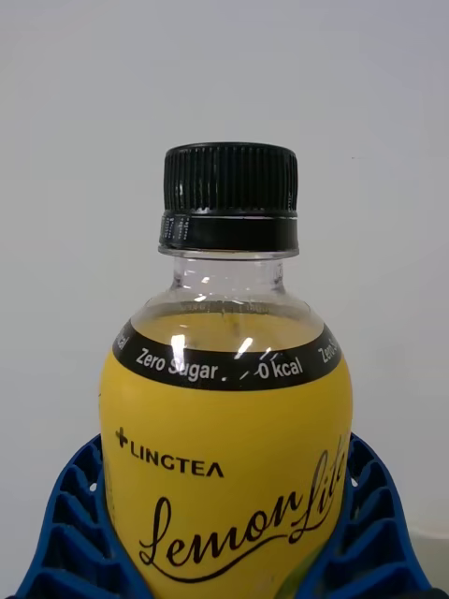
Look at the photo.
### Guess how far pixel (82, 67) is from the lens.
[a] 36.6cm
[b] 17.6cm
[a] 36.6cm

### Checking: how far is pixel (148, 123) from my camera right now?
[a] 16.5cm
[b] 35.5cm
[b] 35.5cm

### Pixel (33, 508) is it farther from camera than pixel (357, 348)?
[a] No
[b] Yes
[b] Yes

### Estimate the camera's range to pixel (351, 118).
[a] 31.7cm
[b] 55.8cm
[a] 31.7cm

